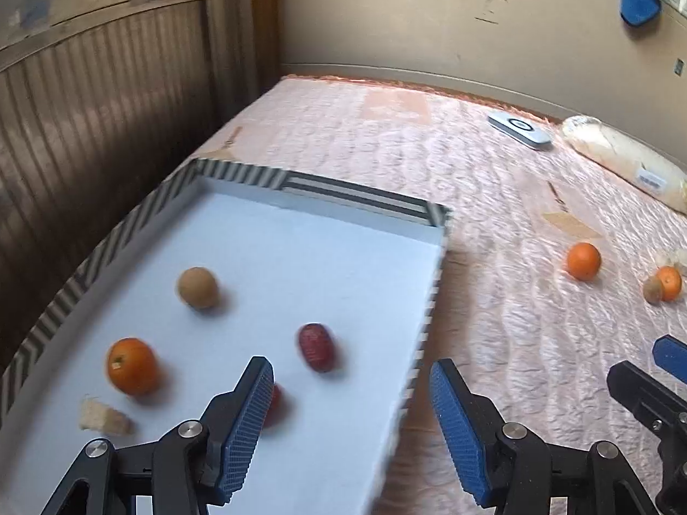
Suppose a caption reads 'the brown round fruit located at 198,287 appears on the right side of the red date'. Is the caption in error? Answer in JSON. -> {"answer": "yes"}
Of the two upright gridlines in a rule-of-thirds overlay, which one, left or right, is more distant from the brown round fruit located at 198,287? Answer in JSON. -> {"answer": "right"}
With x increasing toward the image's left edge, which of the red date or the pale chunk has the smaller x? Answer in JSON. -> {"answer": "the red date"}
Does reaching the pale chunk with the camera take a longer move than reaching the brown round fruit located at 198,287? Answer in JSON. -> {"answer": "no"}
